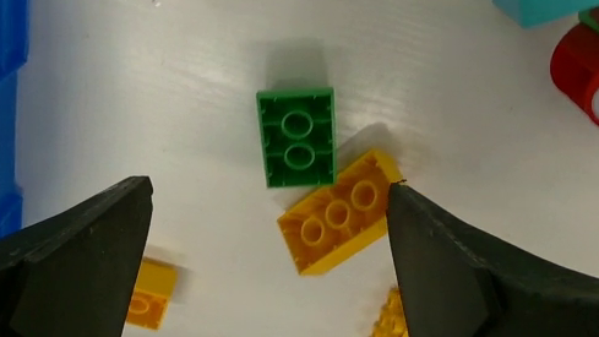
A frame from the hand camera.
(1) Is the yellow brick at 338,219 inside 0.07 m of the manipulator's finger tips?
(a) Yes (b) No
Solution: b
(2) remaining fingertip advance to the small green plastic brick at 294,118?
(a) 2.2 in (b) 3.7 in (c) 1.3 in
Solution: a
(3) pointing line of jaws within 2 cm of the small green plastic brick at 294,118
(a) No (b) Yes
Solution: a
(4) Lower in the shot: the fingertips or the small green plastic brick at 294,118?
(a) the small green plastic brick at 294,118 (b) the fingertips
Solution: b
